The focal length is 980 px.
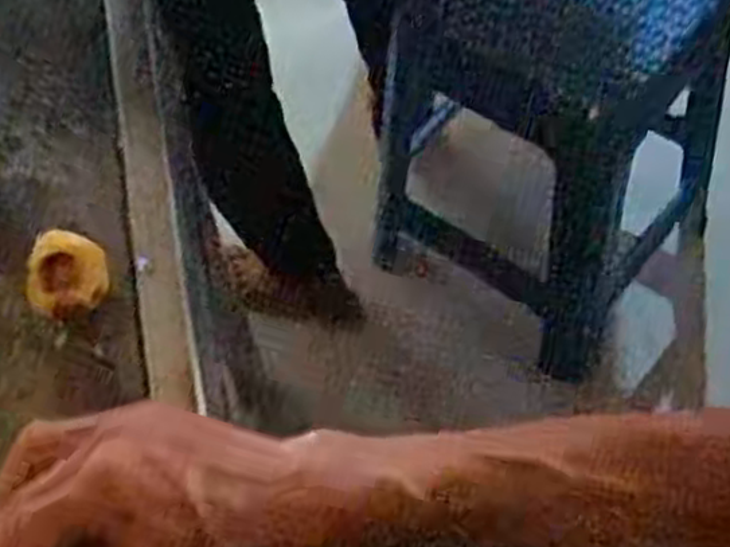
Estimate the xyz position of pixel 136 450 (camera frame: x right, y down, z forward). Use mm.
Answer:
(-92, 71, 402)

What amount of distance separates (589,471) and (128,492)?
203 mm

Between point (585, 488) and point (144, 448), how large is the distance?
0.647 feet

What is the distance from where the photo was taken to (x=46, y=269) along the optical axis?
1.658 feet

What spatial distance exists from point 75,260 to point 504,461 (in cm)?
24.1

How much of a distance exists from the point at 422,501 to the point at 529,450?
0.055 meters

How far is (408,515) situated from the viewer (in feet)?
1.456

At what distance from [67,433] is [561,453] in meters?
0.223

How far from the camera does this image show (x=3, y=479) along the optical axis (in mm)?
441

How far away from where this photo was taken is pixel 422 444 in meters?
0.451

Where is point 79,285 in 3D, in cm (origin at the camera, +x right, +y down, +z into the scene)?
(-14.5, 0.6, 50.9)

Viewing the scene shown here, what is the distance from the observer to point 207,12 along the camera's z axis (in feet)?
3.159

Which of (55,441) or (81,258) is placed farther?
(81,258)

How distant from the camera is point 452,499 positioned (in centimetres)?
44.4

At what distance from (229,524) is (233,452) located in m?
0.032

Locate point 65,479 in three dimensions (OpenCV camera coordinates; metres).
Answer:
(-0.120, 0.082, 0.400)

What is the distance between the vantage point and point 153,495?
40.2cm

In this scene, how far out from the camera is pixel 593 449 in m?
0.451

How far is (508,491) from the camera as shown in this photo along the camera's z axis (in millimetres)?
447
